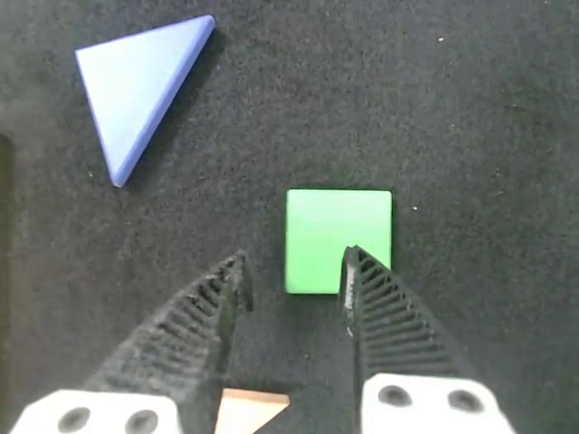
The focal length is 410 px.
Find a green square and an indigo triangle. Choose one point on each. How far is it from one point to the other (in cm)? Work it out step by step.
Green square: at (338, 236), depth ≈ 14.0 cm
Indigo triangle: at (136, 82), depth ≈ 14.1 cm
Offset across the image ≈ 8.7 cm
Depth offset = 14.1 - 14.0 = 0.1 cm
Straight-line distance = √(offset across the image² + depth offset²) = √(8.7² + 0.1²) = 8.7 cm
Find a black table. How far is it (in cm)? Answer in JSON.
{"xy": [470, 89], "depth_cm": 15.0}
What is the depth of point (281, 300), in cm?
14.6
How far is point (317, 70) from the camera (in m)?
0.150
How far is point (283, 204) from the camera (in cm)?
14.8
